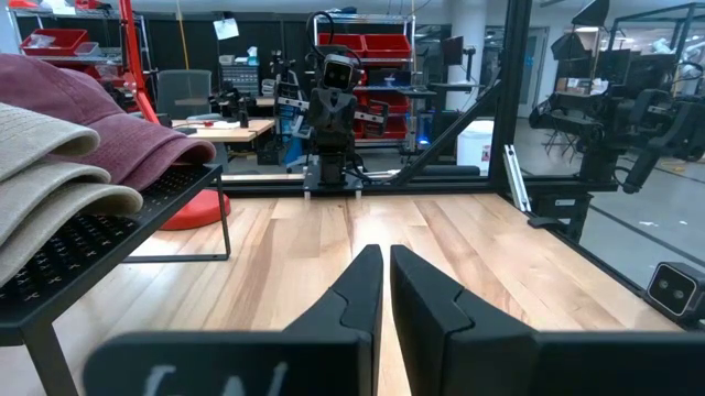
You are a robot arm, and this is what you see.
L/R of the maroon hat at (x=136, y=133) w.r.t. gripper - Left.
